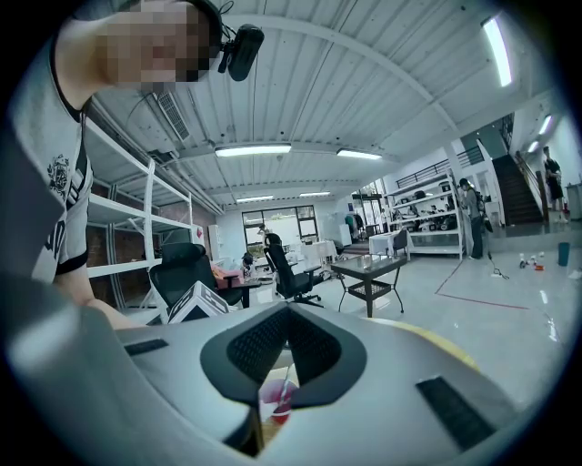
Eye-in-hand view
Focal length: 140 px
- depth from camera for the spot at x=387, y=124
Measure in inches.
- 68.5in
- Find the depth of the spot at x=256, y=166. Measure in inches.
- 108.2in
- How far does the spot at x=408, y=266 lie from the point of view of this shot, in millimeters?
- 2218mm
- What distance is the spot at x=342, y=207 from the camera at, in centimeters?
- 458.7cm
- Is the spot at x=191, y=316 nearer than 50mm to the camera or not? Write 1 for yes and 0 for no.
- 0
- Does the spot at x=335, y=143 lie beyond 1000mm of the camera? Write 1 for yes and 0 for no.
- 1
